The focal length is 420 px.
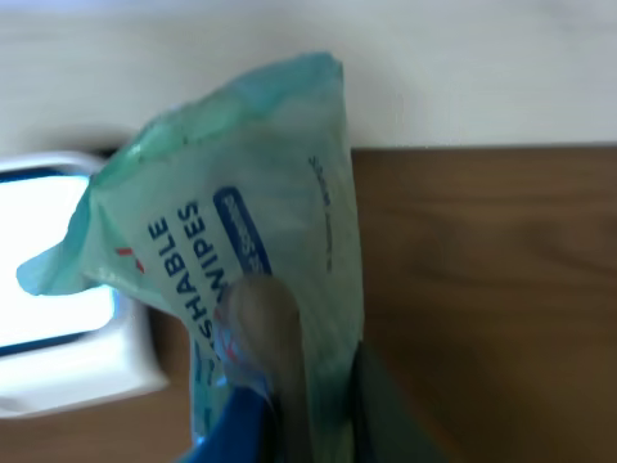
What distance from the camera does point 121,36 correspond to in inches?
8.23

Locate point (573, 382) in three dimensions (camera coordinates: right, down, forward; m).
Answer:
(0.172, 0.098, 0.272)

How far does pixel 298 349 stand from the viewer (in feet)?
0.226

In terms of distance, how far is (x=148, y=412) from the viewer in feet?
0.773

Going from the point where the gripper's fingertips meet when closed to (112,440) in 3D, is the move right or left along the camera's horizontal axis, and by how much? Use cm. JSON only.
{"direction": "left", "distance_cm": 10.7}

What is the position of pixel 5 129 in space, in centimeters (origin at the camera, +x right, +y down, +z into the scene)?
(-19.6, -6.6, 26.3)

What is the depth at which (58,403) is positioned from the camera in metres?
0.225

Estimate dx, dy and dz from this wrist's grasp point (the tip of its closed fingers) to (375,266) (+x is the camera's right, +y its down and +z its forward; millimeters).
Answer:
(48, -10, 192)

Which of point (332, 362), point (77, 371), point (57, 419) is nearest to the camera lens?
point (332, 362)

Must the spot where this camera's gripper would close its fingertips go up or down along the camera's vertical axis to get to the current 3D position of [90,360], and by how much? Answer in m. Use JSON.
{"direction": "down", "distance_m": 0.024}

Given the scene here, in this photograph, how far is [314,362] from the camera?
0.243 ft

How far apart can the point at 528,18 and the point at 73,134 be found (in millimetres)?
284

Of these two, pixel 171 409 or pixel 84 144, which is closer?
pixel 171 409

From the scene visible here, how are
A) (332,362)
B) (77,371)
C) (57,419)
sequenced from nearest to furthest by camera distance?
(332,362) → (77,371) → (57,419)

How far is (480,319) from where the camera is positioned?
0.922 ft

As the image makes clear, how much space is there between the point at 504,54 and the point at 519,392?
0.683ft

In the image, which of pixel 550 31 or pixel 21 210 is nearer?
pixel 21 210

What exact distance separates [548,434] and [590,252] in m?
0.136

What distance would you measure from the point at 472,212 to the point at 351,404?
0.274 m

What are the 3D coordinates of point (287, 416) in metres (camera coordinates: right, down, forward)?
(-0.003, 0.029, 0.066)

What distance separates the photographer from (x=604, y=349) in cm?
28.3

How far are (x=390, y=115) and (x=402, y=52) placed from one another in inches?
2.21

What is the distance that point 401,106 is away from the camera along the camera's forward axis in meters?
0.281

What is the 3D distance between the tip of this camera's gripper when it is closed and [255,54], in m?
0.189

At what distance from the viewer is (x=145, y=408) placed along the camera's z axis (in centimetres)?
23.6

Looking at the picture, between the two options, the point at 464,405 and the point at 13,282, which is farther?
the point at 464,405

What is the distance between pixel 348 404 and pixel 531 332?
0.260 meters
